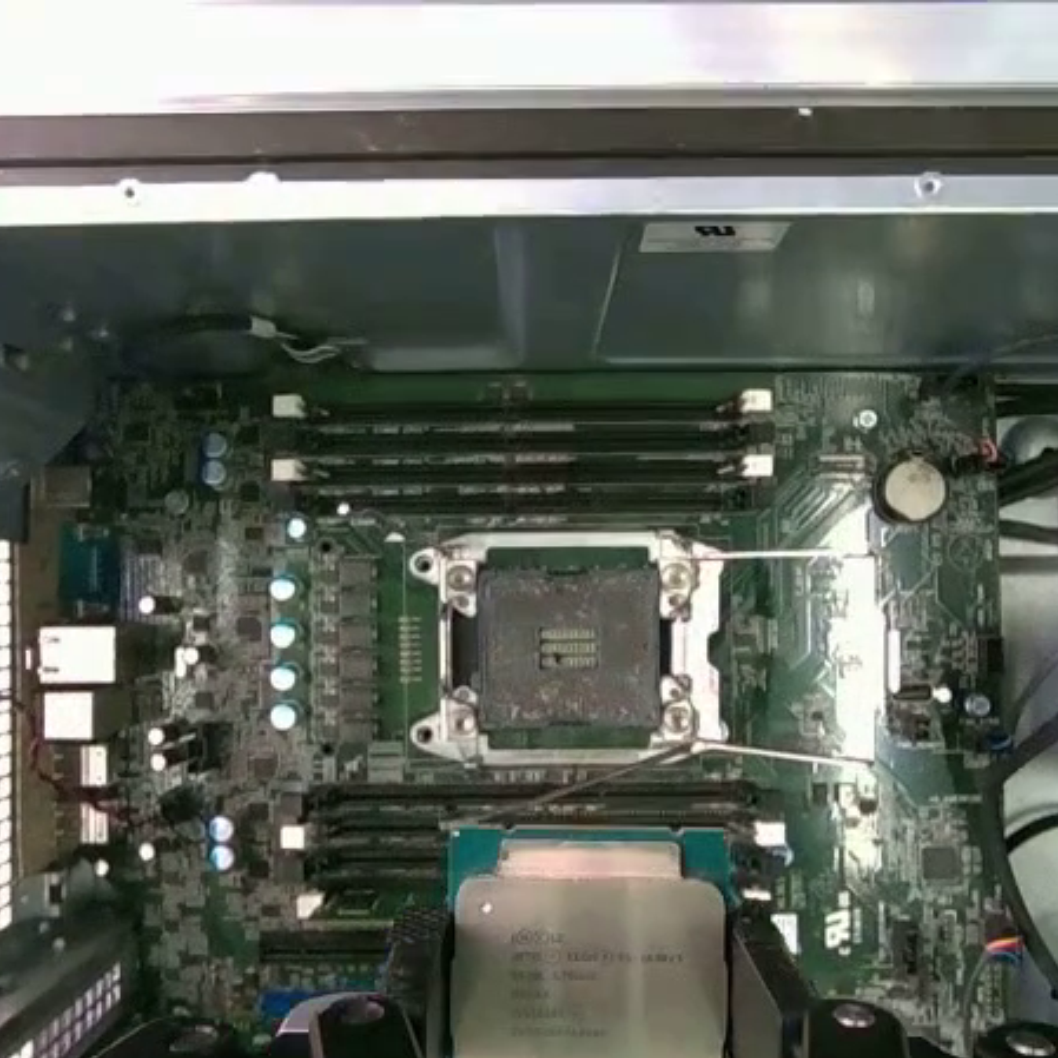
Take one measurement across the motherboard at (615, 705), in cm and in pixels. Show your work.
Actual span: about 28.2 cm
Edges: (137, 699), (997, 710)
Span in pixels = sqrt((997 - 137)^2 + (710 - 699)^2) = 860 px
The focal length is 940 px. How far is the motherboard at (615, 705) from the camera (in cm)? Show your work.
Depth = focal length * actual span / span in pixels = 940 * 28.2 / 860 = 30.8 cm
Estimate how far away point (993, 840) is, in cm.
29.6
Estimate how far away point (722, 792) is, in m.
0.303
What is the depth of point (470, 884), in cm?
14.7
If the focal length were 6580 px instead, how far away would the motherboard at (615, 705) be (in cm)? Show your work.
Depth = focal length * actual span / span in pixels = 6580 * 28.2 / 860 = 215.8 cm
